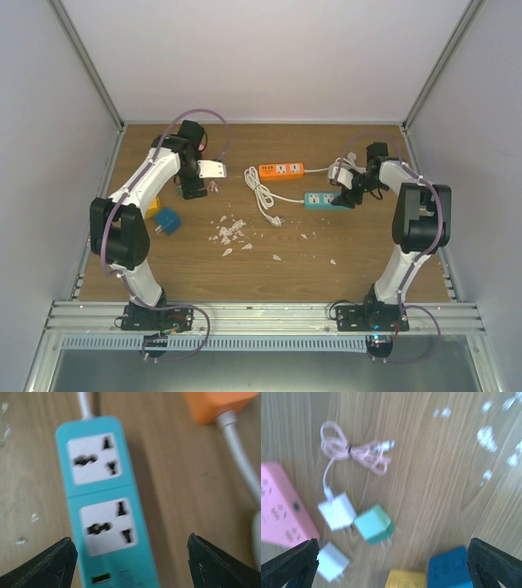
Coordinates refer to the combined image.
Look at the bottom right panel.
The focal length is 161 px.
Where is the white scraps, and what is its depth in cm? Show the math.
Position in the image: (487, 435)
Opposite edges: (483, 428), (488, 451)
Size in pixels = sqrt((488 - 483)^2 + (451 - 428)^2) = 24 px
Physical size: about 2.5 cm
Distance from the camera = focal length * physical size / size in pixels = 161 * 2.5 / 24 = 16.8 cm
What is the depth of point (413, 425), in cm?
18.4
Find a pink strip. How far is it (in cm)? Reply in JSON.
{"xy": [279, 510], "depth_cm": 24.5}
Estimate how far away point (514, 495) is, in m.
0.182
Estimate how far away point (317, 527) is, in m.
0.282
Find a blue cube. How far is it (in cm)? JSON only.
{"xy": [450, 572], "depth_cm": 19.4}
